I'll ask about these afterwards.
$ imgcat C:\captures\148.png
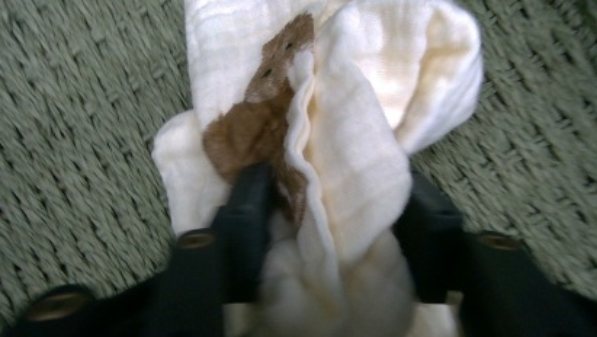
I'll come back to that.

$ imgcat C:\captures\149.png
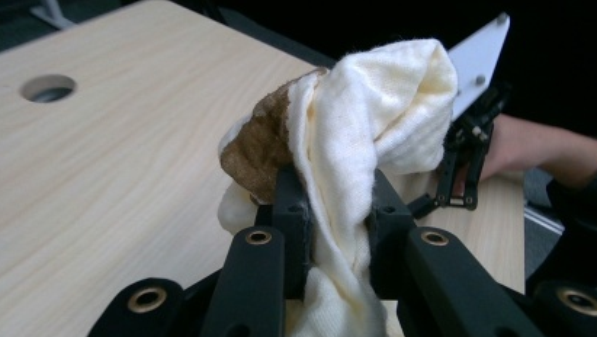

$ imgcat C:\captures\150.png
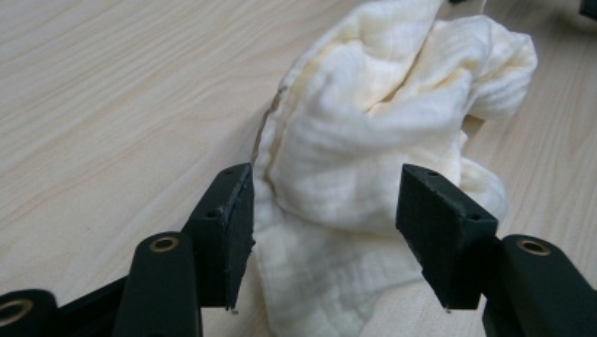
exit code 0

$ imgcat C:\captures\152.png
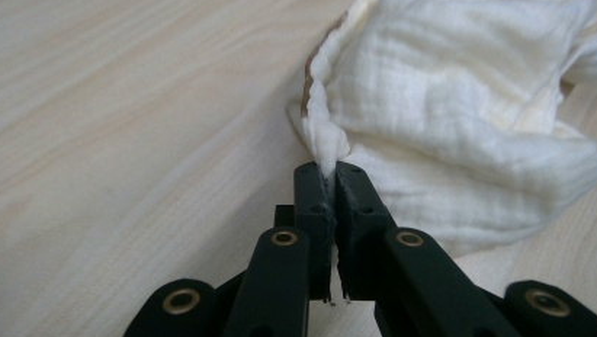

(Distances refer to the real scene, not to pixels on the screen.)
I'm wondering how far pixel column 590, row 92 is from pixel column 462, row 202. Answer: 125 millimetres
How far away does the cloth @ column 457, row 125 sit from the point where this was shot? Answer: 103 millimetres
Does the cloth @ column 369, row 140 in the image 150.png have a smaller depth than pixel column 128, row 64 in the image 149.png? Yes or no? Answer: yes
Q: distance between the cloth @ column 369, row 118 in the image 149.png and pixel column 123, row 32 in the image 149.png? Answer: 457 millimetres
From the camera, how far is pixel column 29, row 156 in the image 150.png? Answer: 148 millimetres
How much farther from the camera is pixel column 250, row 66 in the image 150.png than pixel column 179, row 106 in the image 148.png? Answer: 64 millimetres
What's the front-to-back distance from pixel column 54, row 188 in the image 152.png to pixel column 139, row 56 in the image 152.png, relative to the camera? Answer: 27 millimetres
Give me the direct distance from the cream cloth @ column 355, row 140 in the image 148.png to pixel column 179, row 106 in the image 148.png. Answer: 79 millimetres
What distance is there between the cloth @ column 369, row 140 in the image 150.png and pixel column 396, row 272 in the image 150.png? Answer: 51 millimetres
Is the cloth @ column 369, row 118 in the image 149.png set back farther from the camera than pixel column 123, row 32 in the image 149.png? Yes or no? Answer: no
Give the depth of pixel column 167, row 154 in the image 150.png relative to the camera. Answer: 157 millimetres
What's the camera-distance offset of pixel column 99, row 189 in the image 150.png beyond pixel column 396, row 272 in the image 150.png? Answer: 28 millimetres
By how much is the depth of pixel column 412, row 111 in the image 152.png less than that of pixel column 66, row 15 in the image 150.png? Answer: 85 millimetres
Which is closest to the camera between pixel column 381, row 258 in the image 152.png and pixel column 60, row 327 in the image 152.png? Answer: pixel column 381, row 258 in the image 152.png
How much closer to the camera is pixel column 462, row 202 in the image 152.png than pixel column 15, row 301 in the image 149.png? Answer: 105 millimetres
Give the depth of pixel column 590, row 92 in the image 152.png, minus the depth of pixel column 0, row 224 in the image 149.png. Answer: -75 millimetres
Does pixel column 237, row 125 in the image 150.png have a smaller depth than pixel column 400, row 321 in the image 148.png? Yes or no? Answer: no
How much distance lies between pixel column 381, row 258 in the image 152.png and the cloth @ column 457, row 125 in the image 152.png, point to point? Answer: 57 millimetres
